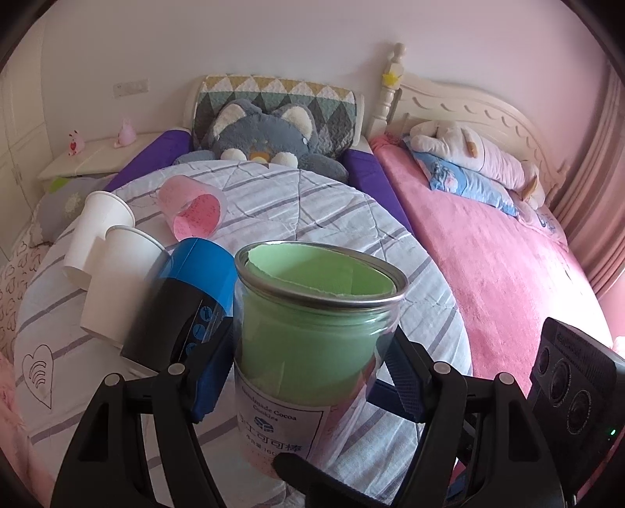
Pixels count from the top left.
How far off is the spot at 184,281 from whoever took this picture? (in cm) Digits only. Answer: 14.7
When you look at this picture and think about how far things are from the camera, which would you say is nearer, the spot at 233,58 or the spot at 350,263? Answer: spot at 350,263
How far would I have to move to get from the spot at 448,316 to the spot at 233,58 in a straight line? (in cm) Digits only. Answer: 120.0
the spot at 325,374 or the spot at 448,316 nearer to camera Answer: spot at 325,374
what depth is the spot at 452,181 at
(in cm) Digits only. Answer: 81.0
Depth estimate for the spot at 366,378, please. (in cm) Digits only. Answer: 8.2
